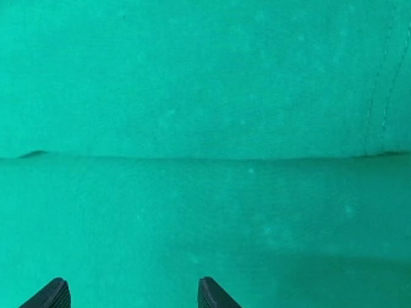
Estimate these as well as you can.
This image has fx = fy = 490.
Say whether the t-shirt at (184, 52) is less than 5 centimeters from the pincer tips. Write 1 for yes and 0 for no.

0

